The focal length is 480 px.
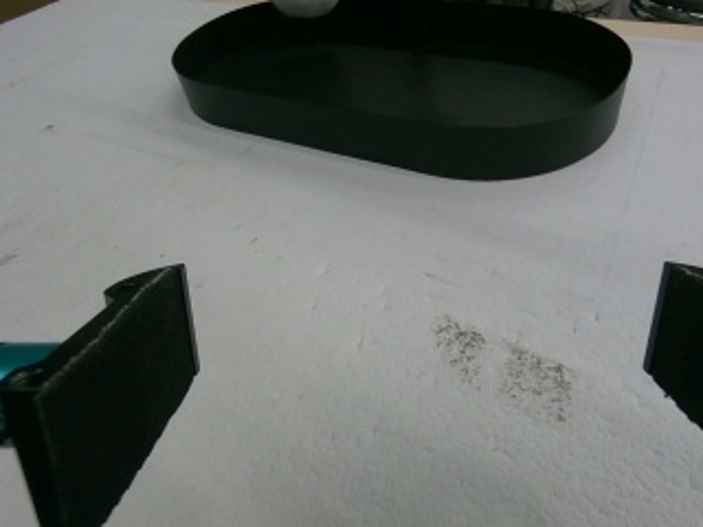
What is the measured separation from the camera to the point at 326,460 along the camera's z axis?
0.148 m

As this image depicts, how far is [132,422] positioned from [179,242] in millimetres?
170

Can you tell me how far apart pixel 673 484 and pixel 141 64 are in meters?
0.447

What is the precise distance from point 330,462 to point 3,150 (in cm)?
32.1

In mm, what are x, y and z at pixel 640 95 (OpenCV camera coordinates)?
(168, -98, 270)

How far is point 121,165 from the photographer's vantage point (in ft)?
0.956

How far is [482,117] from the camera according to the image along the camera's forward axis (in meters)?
0.274

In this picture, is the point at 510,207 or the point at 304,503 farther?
the point at 510,207

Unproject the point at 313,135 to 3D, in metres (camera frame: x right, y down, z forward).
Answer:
(-0.021, -0.072, 0.268)

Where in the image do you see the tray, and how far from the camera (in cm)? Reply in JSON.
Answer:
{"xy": [517, 141], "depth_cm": 21.7}

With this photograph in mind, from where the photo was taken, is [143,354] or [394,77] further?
[394,77]

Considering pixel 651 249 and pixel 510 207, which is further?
pixel 510 207

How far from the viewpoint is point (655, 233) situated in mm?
194

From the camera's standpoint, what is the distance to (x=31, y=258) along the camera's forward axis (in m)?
0.239

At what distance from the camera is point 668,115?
25.2cm

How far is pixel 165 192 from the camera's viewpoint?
0.265 meters

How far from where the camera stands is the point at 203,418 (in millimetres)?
164

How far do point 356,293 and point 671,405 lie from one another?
4.46 inches
